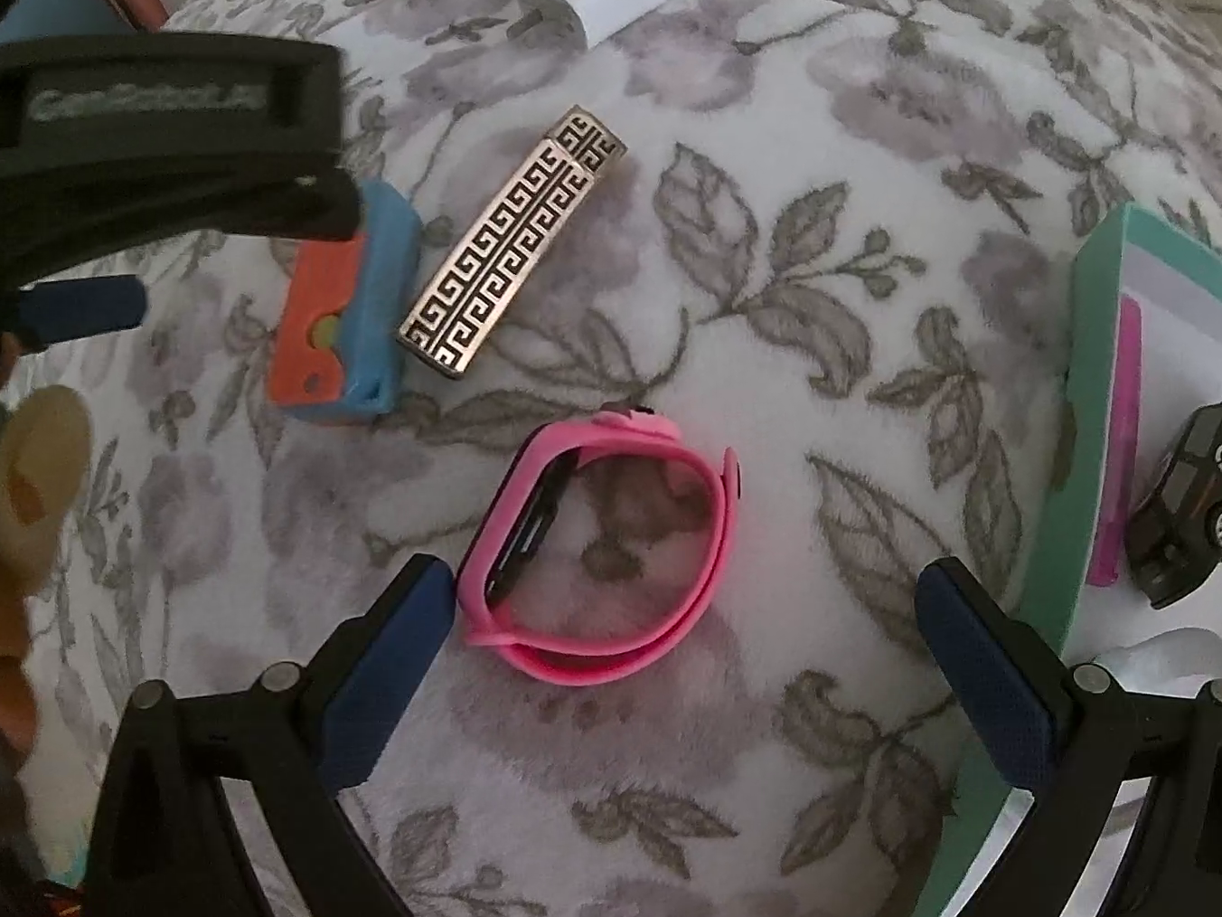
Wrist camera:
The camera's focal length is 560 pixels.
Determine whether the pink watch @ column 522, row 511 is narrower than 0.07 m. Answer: yep
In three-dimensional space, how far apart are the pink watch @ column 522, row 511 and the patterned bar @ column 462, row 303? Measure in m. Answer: about 0.053 m
